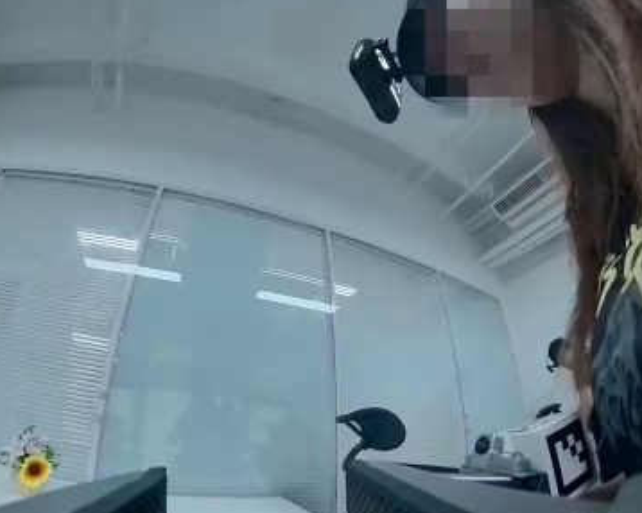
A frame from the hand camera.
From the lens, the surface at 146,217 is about one hundred twenty-four centimetres away.
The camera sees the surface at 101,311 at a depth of ninety centimetres.
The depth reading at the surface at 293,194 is one hundred eighty centimetres.
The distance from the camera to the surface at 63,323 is seventy-nine centimetres.
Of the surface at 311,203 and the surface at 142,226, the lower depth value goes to the surface at 142,226.
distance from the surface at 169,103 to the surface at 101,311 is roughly one hundred sixty-five centimetres
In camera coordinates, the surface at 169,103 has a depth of one hundred seventy-seven centimetres.
